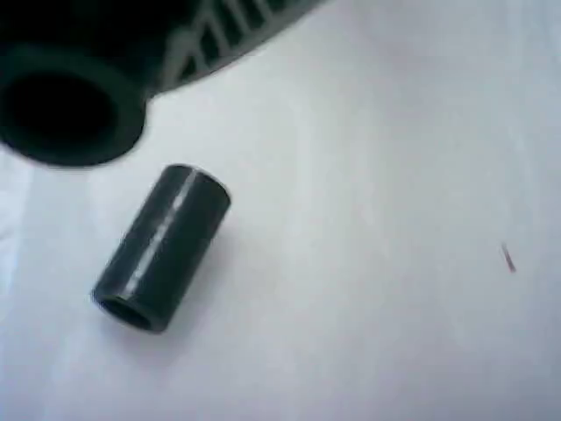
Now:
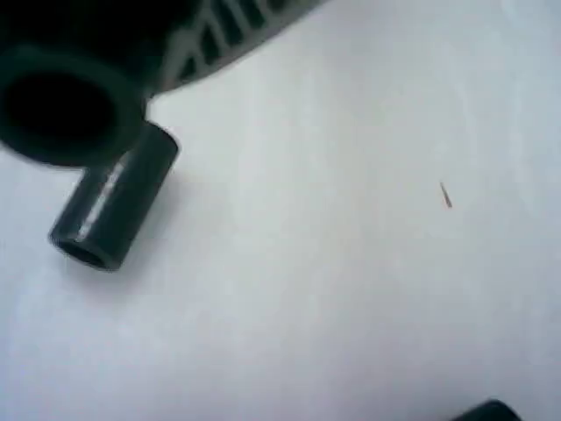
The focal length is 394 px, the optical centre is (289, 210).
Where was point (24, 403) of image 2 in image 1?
out of view
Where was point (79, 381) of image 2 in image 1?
out of view
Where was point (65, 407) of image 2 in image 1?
out of view
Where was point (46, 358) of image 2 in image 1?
out of view
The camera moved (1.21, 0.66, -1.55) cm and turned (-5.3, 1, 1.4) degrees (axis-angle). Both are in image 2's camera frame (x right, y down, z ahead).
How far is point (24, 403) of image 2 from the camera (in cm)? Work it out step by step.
Same point in image 1: out of view, so can't triangulate
Estimated depth: about 9.3 cm
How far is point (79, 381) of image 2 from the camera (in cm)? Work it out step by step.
Same point in image 1: out of view, so can't triangulate
Estimated depth: about 9.6 cm
